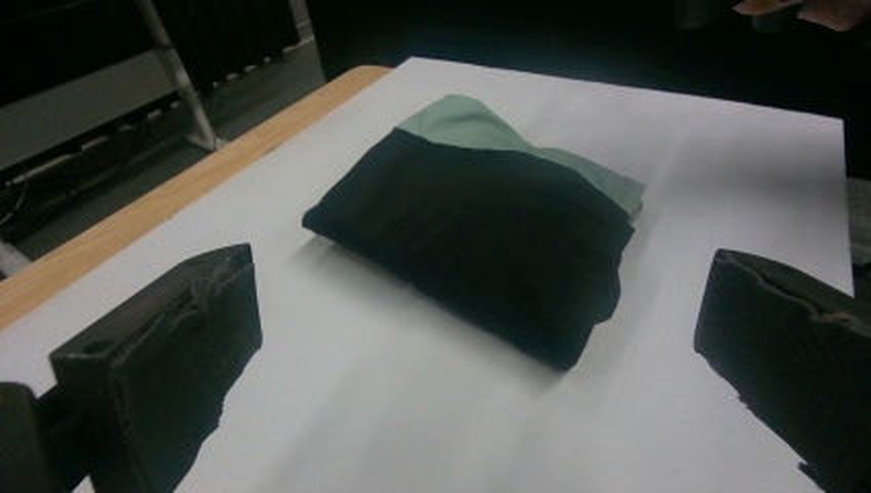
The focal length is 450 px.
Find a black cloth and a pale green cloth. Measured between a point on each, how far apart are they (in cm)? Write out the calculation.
Black cloth: at (487, 224), depth: about 26.8 cm
Pale green cloth: at (455, 122), depth: about 34.1 cm
Gap in the image plane: about 8.4 cm
Depth gap = 34.1 - 26.8 = 7.3 cm
Straight-line distance = sqrt(gap in the image plane^2 + depth gap^2) = sqrt(8.4^2 + 7.3^2) = 11.1 cm
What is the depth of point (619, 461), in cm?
21.9
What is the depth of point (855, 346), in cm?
6.1
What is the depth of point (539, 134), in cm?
45.4
